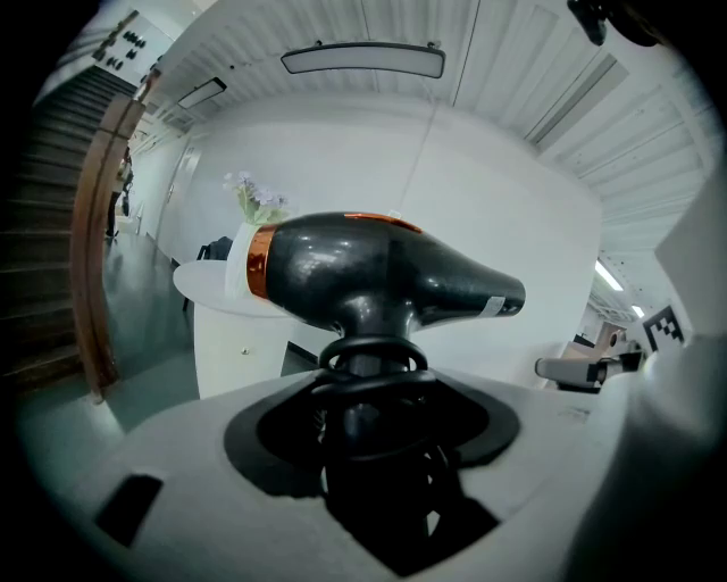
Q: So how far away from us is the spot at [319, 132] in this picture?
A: approximately 121.9 cm
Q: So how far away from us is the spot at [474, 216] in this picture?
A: approximately 107.2 cm
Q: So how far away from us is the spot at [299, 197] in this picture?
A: approximately 130.2 cm
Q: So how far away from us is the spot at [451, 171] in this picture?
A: approximately 106.7 cm
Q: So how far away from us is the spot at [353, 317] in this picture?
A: approximately 9.3 cm
